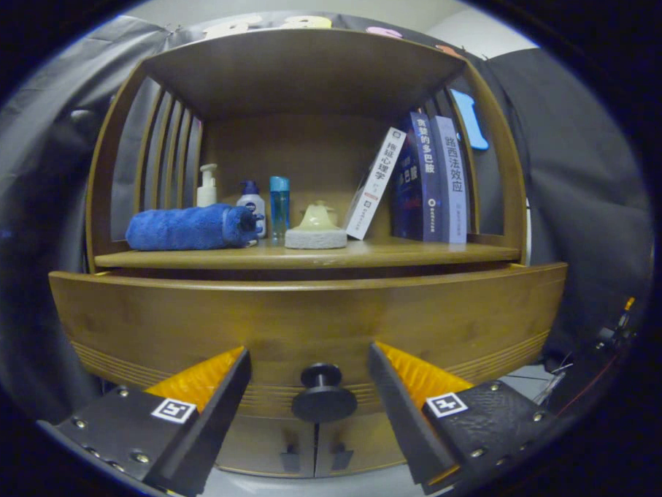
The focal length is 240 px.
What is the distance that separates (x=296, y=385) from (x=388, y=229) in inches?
18.57

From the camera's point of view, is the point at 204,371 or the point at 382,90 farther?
the point at 382,90

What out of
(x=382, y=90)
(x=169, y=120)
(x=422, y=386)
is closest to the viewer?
(x=422, y=386)

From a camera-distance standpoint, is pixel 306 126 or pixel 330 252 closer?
pixel 330 252

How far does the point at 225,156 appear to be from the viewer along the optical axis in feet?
1.657

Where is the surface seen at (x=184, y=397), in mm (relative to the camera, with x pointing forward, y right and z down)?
(71, -63, 76)

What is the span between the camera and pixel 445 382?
0.296 feet

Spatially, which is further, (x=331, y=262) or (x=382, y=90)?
(x=382, y=90)

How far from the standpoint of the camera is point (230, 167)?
0.511 m

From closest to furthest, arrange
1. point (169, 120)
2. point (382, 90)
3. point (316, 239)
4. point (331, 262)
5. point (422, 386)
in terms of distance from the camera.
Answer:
1. point (422, 386)
2. point (331, 262)
3. point (316, 239)
4. point (169, 120)
5. point (382, 90)

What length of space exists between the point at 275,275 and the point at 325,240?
7.9 cm

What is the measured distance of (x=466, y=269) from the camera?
23.6 centimetres

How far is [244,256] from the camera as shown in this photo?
0.677ft

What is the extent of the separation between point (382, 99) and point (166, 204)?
51.9 cm

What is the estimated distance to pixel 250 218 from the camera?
326 mm

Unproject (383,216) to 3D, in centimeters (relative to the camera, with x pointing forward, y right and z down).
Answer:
(55.6, 12.6, -8.7)

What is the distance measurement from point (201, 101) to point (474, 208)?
598mm

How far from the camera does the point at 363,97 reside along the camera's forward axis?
1.420ft

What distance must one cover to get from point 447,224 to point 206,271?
34.6 cm

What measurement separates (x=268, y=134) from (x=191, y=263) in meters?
0.469

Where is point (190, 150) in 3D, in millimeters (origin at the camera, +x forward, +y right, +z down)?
(448, -323, -271)

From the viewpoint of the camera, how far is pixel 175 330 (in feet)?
0.435

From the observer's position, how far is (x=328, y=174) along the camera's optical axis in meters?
0.547
